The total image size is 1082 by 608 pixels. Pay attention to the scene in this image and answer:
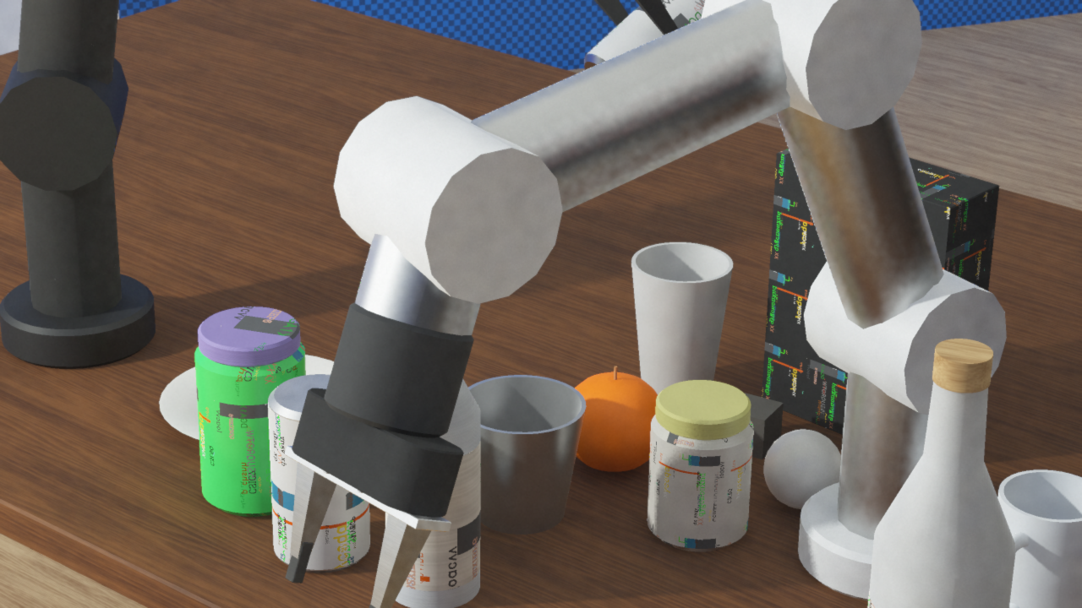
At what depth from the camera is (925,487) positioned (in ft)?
4.000

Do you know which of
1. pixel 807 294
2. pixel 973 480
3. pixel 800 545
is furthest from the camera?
pixel 807 294

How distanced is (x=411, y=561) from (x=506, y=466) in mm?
311

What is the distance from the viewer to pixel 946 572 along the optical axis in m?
1.214

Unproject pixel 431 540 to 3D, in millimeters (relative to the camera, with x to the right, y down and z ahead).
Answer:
(-71, 154, 1499)

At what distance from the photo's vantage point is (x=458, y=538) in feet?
4.937

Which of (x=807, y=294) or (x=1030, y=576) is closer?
(x=1030, y=576)

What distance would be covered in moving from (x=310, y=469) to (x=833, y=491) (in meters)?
0.436

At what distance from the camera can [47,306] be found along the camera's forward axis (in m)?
1.844

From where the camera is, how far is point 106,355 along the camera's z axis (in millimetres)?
1838

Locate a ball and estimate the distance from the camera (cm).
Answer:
(800, 466), 161.8 cm

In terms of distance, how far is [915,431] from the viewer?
4.946ft

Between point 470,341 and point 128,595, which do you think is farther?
point 128,595

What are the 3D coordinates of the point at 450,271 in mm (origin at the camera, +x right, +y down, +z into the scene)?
(-49, -18, 1247)

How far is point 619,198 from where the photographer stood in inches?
85.88

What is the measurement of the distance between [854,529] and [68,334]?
65.7 cm

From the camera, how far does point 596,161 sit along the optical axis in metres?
1.287

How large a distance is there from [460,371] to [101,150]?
23.06 inches
